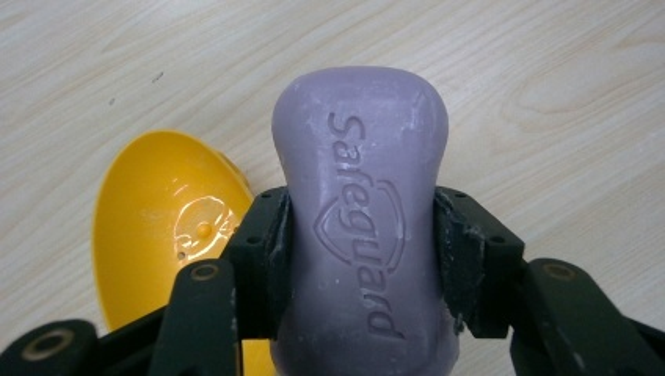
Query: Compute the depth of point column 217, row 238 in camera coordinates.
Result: The camera is 0.174m from point column 217, row 238.
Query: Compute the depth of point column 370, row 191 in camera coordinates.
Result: The camera is 0.082m from point column 370, row 191.
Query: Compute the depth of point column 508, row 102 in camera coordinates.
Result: The camera is 0.204m from point column 508, row 102.
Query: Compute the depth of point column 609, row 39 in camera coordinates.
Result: The camera is 0.208m from point column 609, row 39.
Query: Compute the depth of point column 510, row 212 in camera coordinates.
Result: The camera is 0.193m from point column 510, row 212.
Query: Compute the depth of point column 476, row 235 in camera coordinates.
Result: The camera is 0.072m from point column 476, row 235.
